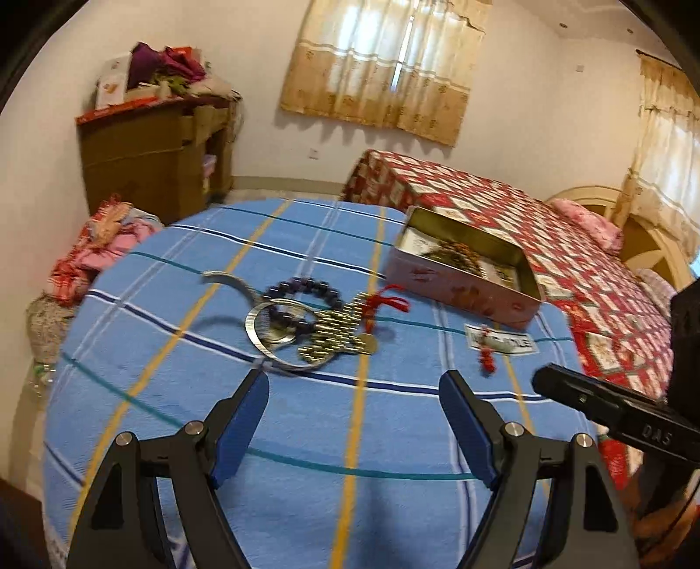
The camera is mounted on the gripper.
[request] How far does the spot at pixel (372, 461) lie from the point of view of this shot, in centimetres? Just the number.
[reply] 15.1
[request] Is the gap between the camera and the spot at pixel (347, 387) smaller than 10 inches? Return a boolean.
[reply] true
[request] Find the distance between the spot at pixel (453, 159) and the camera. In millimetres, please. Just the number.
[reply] 2107
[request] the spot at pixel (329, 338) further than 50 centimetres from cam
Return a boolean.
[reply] false
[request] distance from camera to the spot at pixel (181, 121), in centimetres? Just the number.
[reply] 69.8
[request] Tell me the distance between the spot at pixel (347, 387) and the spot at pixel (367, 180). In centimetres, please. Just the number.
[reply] 119.1
